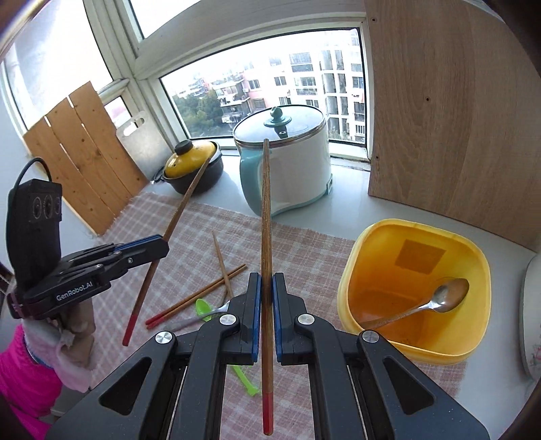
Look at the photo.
How much larger is the depth of point (256, 187) than that of point (238, 307)?
[A] 32 centimeters
[B] 22 centimeters
=> B
how far away is point (288, 177) from the camera in this shot
[A] 33 centimeters
[B] 17 centimeters
[C] 65 centimeters
=> A
Please compare point (143, 80) and point (267, 303) and say which is nearer to the camera.
[A] point (143, 80)
[B] point (267, 303)
=> B
How long would a straight line from point (288, 177) to point (238, 307) be?
[A] 15 centimeters
[B] 27 centimeters
[C] 50 centimeters
[D] 90 centimeters
=> B
Along the viewing direction, how far away is point (236, 326)?
[A] 4 centimeters
[B] 14 centimeters
[C] 2 centimeters
[D] 8 centimeters
=> D
What's the z-distance of point (445, 228) from the camera?
[A] 28 centimeters
[B] 13 centimeters
=> A
